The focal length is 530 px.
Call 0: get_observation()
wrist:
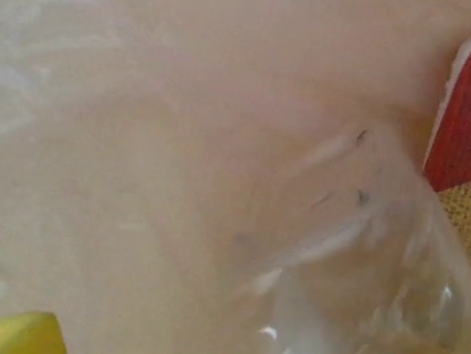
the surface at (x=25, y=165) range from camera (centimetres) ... 11
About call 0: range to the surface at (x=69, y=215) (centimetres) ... 12
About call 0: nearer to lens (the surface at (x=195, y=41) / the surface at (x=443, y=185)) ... surface at (x=195, y=41)
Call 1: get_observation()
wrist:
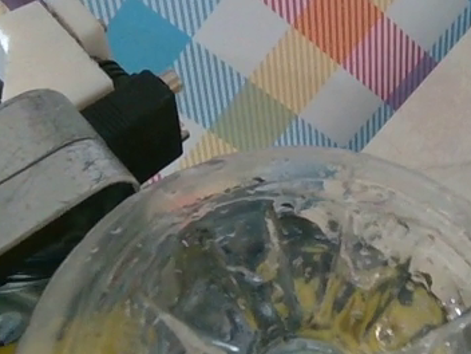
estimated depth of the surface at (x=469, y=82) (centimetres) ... 56
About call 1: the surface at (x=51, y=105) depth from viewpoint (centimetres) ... 9
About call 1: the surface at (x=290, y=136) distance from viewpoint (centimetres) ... 71
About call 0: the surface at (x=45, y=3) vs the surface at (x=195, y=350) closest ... surface at (x=45, y=3)
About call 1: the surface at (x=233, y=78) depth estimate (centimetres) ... 66
